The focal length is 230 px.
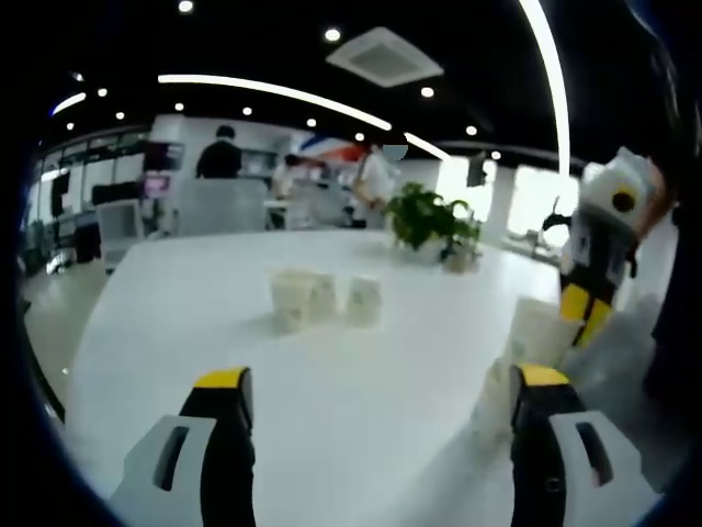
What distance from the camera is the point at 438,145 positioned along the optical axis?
16.018 ft

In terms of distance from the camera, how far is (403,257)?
3.090ft

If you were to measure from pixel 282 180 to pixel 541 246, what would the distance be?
4.696 m

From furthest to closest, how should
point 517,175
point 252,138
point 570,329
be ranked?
point 517,175 → point 252,138 → point 570,329

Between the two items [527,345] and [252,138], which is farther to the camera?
[252,138]

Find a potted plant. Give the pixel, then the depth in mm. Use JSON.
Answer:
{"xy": [430, 223], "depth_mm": 818}

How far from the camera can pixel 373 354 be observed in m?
0.333

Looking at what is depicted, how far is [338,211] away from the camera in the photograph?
9.198 feet

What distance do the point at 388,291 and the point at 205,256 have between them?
1.899 feet

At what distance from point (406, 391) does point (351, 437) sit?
0.100m

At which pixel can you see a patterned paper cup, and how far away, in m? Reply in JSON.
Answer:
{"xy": [535, 333], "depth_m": 0.142}

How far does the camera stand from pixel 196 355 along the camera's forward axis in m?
0.234

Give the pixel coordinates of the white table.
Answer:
[165,318]

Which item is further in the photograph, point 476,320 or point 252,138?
point 252,138

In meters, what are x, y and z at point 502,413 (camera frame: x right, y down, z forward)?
(0.110, 0.123, 0.152)

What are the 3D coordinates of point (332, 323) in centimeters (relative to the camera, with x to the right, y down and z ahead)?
(-7.5, 9.2, 39.7)

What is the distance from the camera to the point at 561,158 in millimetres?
3176

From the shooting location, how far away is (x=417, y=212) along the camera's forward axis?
79.9cm

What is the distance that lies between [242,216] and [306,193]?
180.1cm

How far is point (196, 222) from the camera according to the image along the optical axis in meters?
0.790
